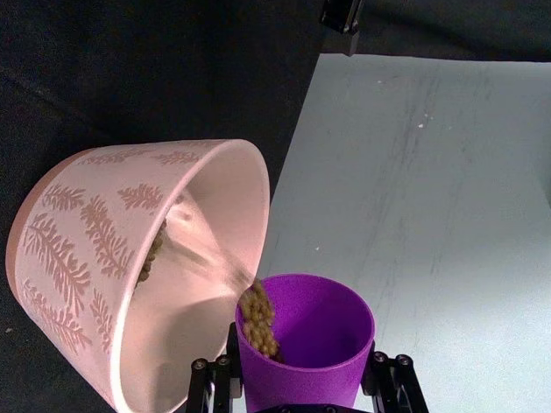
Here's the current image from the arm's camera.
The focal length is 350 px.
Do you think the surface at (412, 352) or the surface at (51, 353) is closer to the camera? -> surface at (51, 353)
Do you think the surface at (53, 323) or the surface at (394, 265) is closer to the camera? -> surface at (53, 323)
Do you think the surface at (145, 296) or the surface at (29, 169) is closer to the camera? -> surface at (29, 169)
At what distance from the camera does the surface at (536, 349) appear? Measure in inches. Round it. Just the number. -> 25
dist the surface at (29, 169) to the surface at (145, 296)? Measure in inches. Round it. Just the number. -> 4
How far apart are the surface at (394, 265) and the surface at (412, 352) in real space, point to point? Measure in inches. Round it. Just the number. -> 7
